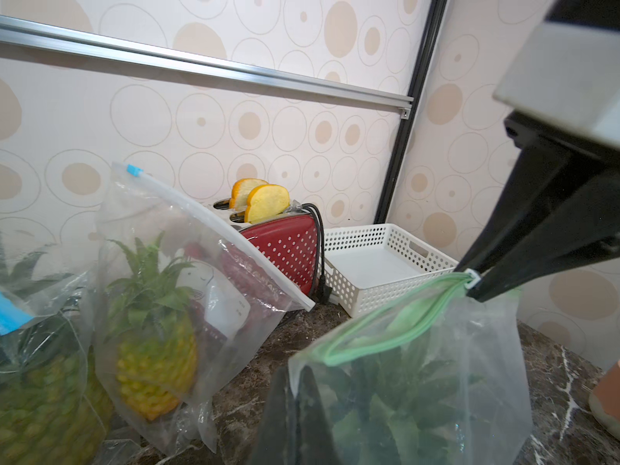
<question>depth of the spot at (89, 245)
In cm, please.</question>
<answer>Approx. 50.8 centimetres</answer>
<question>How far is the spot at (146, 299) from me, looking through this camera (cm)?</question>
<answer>Approx. 26.8 centimetres</answer>
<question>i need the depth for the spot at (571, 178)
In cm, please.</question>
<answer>Approx. 13.5 centimetres</answer>
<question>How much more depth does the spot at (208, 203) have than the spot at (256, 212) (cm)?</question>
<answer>Approx. 15.1 centimetres</answer>
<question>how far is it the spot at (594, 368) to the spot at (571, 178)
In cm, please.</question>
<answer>Approx. 67.7 centimetres</answer>
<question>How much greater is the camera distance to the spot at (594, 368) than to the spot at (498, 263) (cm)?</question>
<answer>Approx. 41.7 centimetres</answer>
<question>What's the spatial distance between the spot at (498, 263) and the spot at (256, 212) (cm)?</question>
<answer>Approx. 38.7 centimetres</answer>
